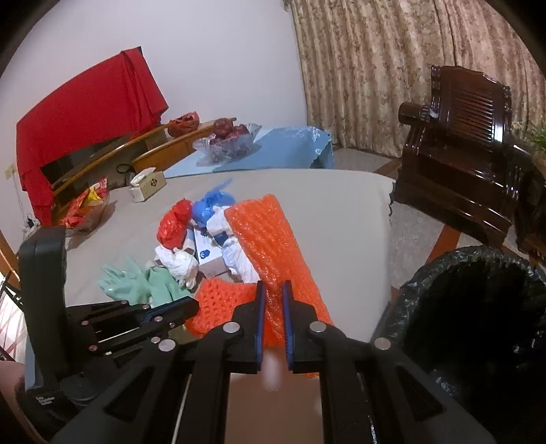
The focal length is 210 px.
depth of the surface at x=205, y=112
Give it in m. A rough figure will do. Approximately 1.6 meters.
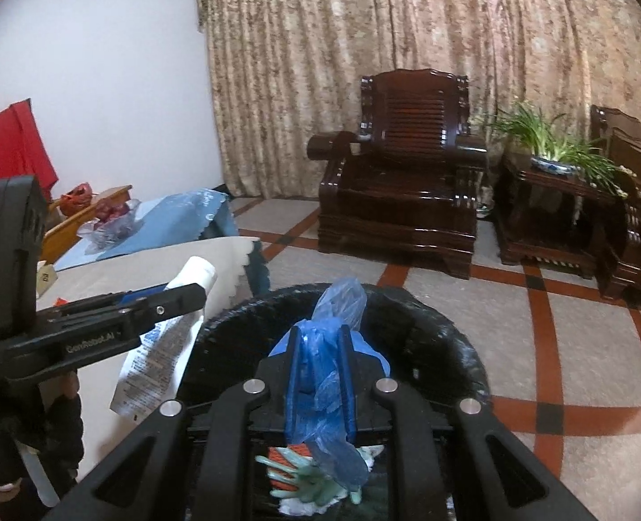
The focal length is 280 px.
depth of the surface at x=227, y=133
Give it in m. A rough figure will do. Approximately 2.4 meters.
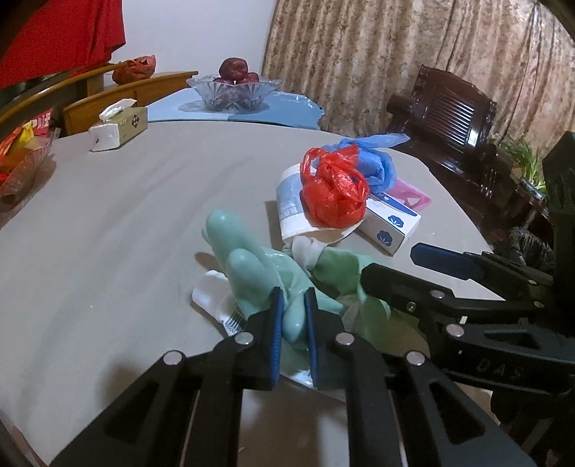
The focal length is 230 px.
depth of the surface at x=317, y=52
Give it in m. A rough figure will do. Approximately 1.7 meters.
